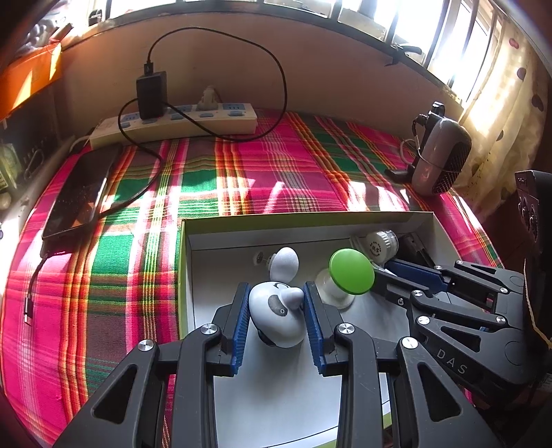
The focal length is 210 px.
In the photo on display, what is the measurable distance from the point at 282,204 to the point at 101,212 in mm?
179

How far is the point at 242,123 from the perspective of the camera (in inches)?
10.24

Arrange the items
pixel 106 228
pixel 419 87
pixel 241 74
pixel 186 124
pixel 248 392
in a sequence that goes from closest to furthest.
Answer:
pixel 248 392 → pixel 106 228 → pixel 186 124 → pixel 241 74 → pixel 419 87

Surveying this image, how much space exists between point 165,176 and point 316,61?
0.34 m

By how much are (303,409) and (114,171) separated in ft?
0.96

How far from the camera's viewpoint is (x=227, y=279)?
5.53 inches

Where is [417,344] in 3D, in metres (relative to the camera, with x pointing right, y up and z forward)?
(0.055, -0.043, 0.061)

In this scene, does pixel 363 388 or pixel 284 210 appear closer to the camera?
pixel 363 388

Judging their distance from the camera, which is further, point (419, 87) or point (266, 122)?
point (419, 87)

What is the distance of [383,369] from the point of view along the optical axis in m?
0.06

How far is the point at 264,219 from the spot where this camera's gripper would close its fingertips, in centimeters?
4.6

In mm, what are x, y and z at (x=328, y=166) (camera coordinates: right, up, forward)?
(68, 88, 261)

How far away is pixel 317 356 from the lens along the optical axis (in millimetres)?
72

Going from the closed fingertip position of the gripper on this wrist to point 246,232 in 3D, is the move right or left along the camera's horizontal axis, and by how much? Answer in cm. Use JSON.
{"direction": "left", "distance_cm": 2.0}

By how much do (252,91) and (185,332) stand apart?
39.3cm

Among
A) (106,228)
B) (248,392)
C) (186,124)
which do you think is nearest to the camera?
(248,392)

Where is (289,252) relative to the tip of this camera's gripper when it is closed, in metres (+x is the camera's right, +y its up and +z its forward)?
(0.009, 0.024, 0.003)

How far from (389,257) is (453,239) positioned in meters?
0.18

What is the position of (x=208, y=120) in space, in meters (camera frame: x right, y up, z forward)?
(-0.089, 0.151, 0.243)

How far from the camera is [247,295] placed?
10.8 cm

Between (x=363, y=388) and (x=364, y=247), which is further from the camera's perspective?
(x=364, y=247)

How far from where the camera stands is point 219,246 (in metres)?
0.15

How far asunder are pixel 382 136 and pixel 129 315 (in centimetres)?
52.8

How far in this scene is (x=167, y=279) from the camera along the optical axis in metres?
0.13

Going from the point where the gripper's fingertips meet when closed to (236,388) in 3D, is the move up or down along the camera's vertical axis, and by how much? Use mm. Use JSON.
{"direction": "down", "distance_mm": 55}

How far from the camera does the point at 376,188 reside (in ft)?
0.81

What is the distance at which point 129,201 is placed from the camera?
0.17 m
